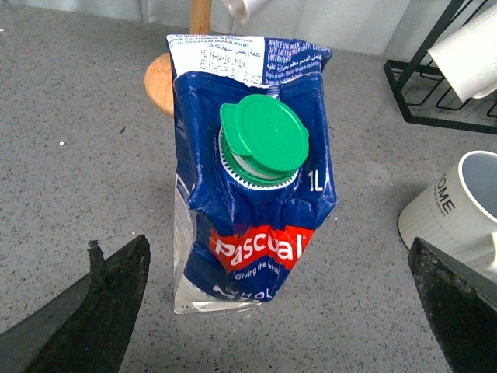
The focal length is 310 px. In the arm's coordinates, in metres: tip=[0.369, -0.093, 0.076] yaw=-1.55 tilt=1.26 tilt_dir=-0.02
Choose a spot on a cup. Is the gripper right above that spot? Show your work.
Cup: at (464, 56)
Where the gripper would land: (258, 294)
Error right in the picture ≈ 0.245 m
Error up in the picture ≈ 0.299 m
Picture right, in the arm's axes = (cos(yaw), sin(yaw)) = (cos(-1.55), sin(-1.55)) = (0.021, -1.000)
Picture up, in the arm's axes = (-sin(yaw), cos(yaw)) = (1.000, 0.021)
Move = error right · picture right + error up · picture up = 0.245 · (0.021, -1.000) + 0.299 · (1.000, 0.021) = (0.304, -0.239) m
New position = tip + move = (0.369, -0.093) + (0.304, -0.239) = (0.673, -0.332) m
Length of the move = √(0.304² + (-0.239)²) = 0.387 m
Lined up (within 0.02 m)? 0.387 ≥ 0.02, so no
